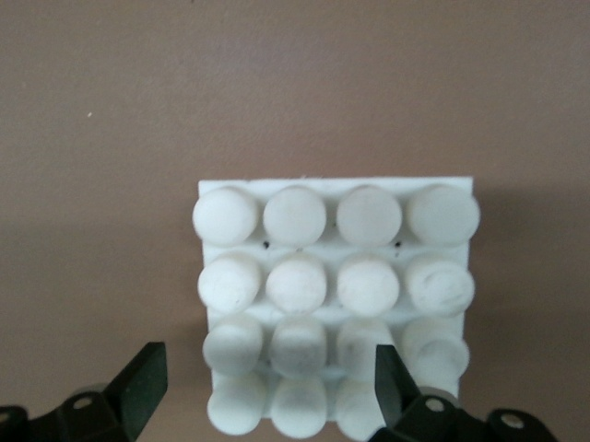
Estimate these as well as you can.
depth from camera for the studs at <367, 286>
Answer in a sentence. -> From the lens, the studs at <367, 286> is about 5.9in away.
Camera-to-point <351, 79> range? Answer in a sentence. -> From the lens, point <351, 79> is about 7.0in away.
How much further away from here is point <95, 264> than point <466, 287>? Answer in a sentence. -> Depth-wise, point <95, 264> exceeds point <466, 287> by 2.4in.
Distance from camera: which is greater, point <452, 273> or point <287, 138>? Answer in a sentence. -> Of the two, point <452, 273> and point <287, 138>, the farther is point <287, 138>.
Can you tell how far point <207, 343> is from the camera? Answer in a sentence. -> The distance from the camera to point <207, 343> is 6.2in.
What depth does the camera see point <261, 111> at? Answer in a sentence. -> The estimated depth of point <261, 111> from the camera is 7.2in.
